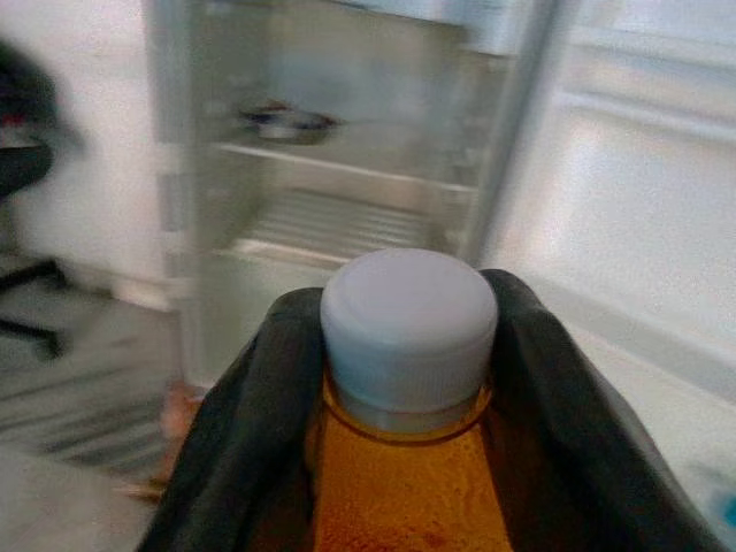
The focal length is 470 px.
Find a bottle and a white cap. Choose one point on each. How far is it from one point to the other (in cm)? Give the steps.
Bottle: at (405, 483), depth ≈ 7.5 cm
White cap: at (409, 315), depth ≈ 6.9 cm
Offset in the image plane ≈ 2.8 cm
Depth offset = 7.5 - 6.9 = 0.6 cm
Distance = √(offset in the image plane² + depth offset²) = √(2.8² + 0.6²) = 2.9 cm
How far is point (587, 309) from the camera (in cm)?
44.0
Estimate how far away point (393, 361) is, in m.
0.07
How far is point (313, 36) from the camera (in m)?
0.82
